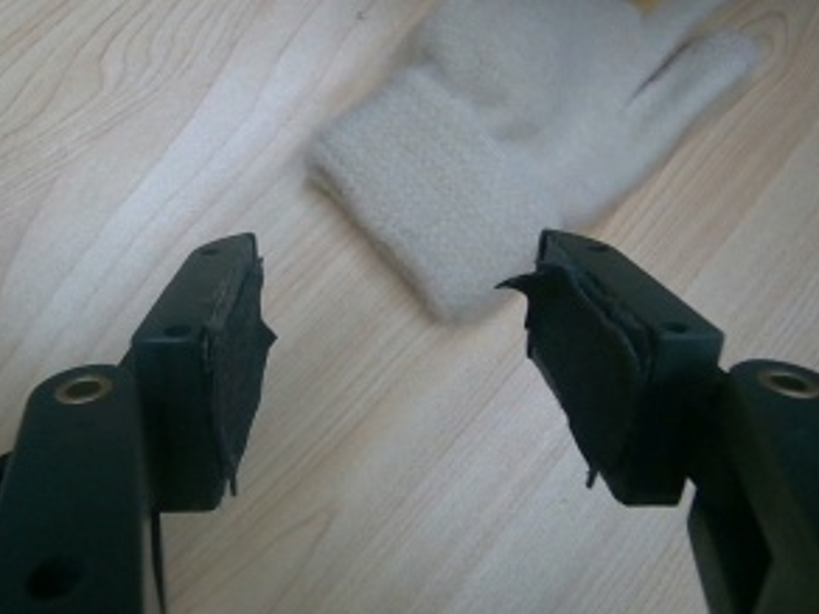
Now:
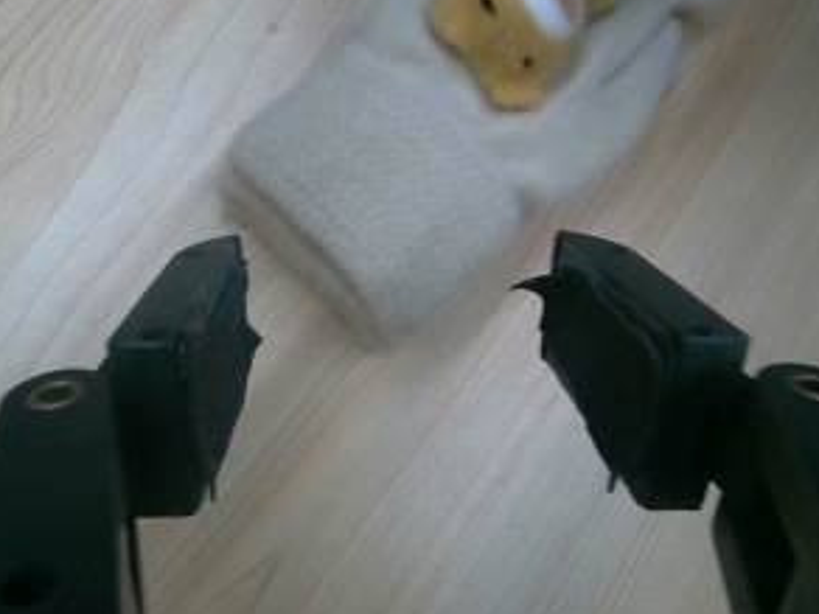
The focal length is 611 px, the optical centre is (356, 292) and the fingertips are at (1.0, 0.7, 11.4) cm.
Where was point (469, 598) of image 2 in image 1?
[516, 563]
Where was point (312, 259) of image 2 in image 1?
[377, 239]
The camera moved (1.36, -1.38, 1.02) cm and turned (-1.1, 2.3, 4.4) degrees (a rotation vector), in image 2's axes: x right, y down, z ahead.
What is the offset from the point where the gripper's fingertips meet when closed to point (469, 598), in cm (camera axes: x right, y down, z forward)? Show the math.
Match in image 1: (516, 563)
Lens distortion: small
With the camera's turn undone = (516, 563) rotated by (1.1, -2.3, -4.4) degrees = (508, 535)
Shift in y = 535 - 598 = -63 px
Pixels from centre = 535 - 292 = 243 px
Depth = (focal length * move down - pixels from centre * move ahead) / shift = (611 * (-1.38) - 243 * 1.02) / (-63) = (-843.18 - 247.86) / (-63) = -1091.04 / (-63) = 17.3 cm
Right of the camera = (x - centre x) * depth / focal length = (469 - 356) * 17.3 / 611 = 3.2 cm
Down from the camera = (y - centre y) * depth / focal length = (598 - 292) * 17.3 / 611 = 8.7 cm
Offset = (right, down, depth) - fingertips = (3.2, 8.7, 17.3) - (1.0, 0.7, 11.4) = (2.2, 8.0, 5.9) cm
If I closed now, would that point be between the fingertips? no
